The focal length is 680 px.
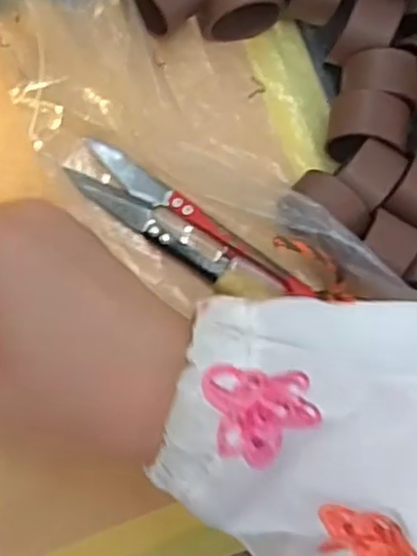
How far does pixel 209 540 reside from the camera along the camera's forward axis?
236 mm

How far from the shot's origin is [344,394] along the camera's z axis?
0.173 m

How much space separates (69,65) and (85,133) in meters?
0.025

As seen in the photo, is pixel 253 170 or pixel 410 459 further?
pixel 253 170

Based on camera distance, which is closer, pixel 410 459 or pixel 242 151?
pixel 410 459

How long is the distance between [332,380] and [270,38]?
0.554 ft

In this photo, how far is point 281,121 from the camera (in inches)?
11.23

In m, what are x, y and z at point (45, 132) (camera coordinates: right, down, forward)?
(-0.062, -0.054, 0.257)

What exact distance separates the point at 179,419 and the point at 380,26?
7.07 inches

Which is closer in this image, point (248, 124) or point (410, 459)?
point (410, 459)

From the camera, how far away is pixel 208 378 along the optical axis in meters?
0.173

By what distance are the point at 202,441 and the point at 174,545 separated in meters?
0.083

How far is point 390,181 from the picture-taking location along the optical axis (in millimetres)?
260

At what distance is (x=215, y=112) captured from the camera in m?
0.279

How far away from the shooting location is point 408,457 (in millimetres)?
168

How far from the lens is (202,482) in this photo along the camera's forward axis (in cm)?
17.3

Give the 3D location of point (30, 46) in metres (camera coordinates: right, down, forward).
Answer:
(-0.065, -0.083, 0.249)

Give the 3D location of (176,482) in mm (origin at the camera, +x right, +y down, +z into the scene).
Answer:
(-9, 54, 177)

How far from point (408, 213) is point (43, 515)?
0.170 metres

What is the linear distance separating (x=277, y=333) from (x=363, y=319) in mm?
22

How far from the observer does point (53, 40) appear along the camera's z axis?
24.9 centimetres
